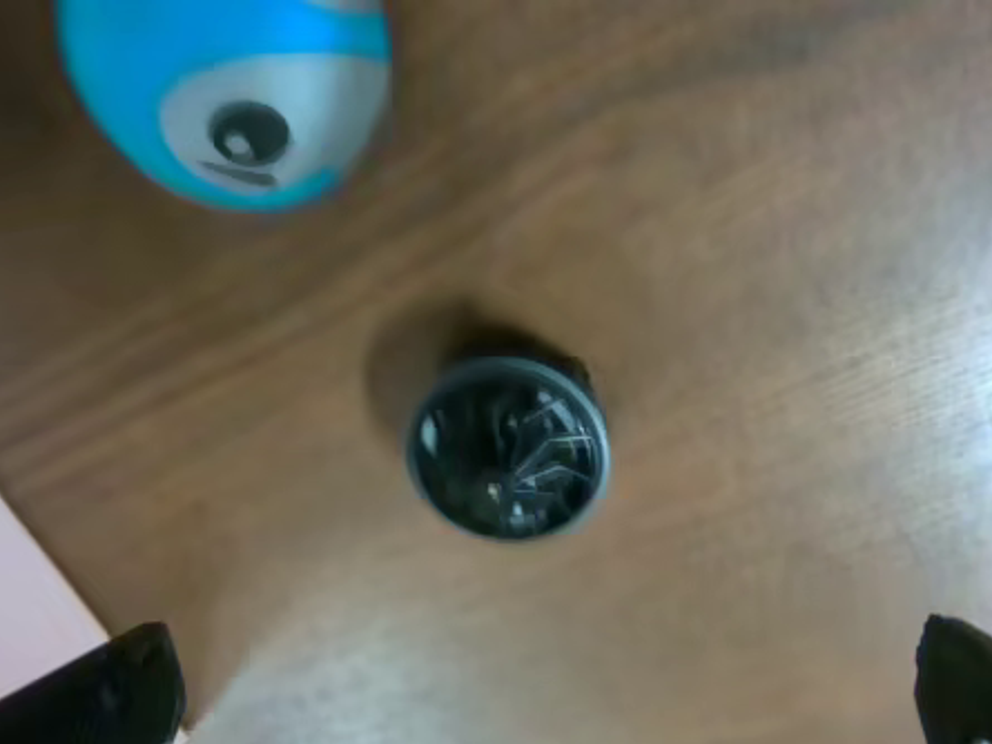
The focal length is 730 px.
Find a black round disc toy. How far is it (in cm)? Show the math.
Location: (507, 442)
Edges: (409, 448), (609, 448)
Size in the image = 609 - 409 = 200 px
Real size ≈ 5.1 cm
Distance from the camera = focal length * real size / size in the image = 730 * 5.1 / 200 = 18.6 cm
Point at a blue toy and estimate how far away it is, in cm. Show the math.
Location: (235, 87)
Edges: (88, 105), (384, 105)
Size in the image = 384 - 88 = 296 px
Real size ≈ 5.3 cm
Distance from the camera = focal length * real size / size in the image = 730 * 5.3 / 296 = 13.1 cm
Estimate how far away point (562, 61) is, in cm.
16.6
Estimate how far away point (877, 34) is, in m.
0.156
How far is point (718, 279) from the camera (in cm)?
18.2
